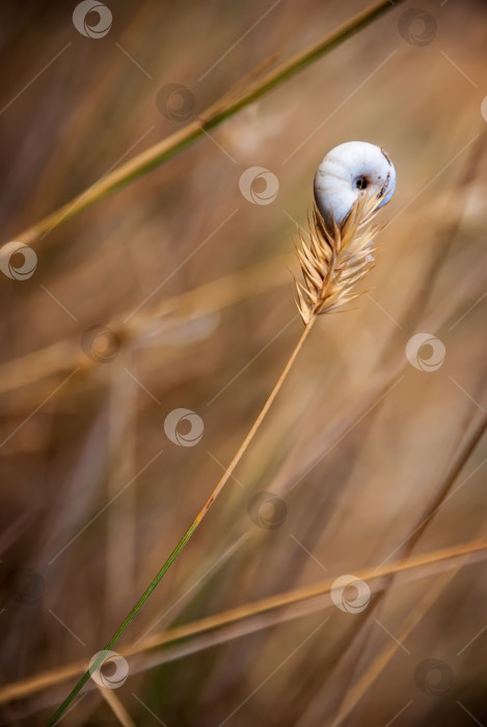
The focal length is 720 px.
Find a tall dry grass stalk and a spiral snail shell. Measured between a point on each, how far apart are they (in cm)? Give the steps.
Tall dry grass stalk: pixel (315, 297), depth: about 11.3 cm
Spiral snail shell: pixel (352, 179), depth: about 11.9 cm
Gap in the image plane: about 2.1 cm
Depth gap = 11.9 - 11.3 = 0.6 cm
Distance = sqrt(gap in the image plane^2 + depth gap^2) = sqrt(2.1^2 + 0.6^2) = 2.2 cm
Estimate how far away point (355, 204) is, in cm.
11.3
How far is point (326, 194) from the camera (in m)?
0.118
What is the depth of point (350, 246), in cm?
11.6
